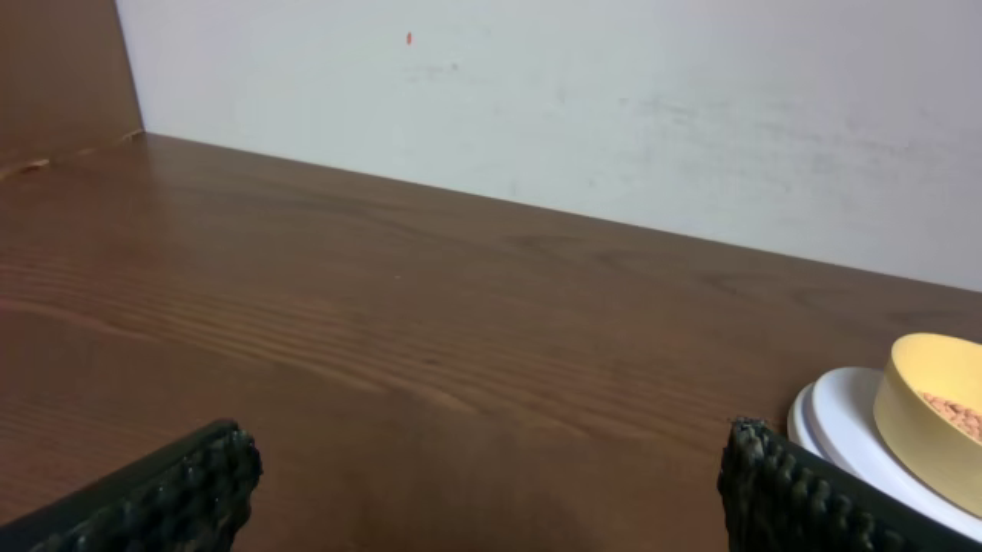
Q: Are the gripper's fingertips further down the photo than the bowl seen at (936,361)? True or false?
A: True.
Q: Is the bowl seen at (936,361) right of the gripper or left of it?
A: Right, as far as I can tell.
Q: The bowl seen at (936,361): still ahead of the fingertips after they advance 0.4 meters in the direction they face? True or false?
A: False.
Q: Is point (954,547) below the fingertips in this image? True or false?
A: True.
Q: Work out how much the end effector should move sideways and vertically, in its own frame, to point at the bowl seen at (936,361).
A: Move 0.285 meters right and 0.116 meters down.
